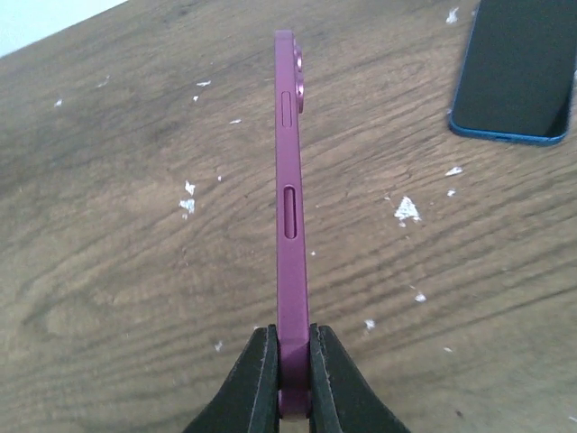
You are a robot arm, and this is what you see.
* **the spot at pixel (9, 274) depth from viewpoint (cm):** 29.3
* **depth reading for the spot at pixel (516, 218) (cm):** 21.1
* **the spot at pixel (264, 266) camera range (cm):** 23.8
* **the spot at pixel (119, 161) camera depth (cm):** 32.4
